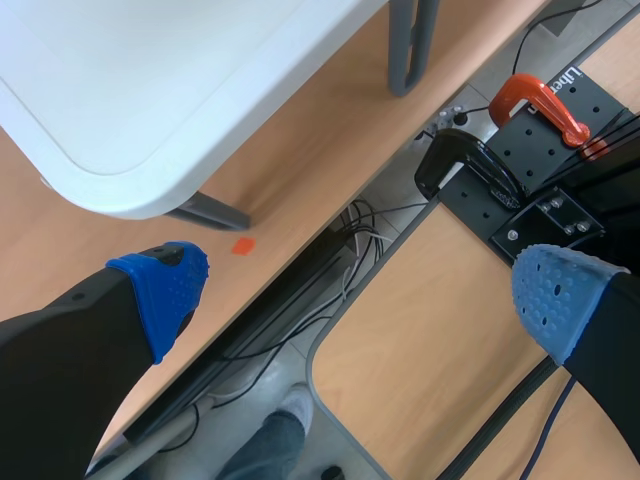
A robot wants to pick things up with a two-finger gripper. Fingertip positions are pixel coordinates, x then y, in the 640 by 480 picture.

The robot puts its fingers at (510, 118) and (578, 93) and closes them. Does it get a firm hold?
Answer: Yes

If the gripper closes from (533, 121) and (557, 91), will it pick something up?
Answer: Yes

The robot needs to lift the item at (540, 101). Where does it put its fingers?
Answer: [[533, 122], [564, 99]]

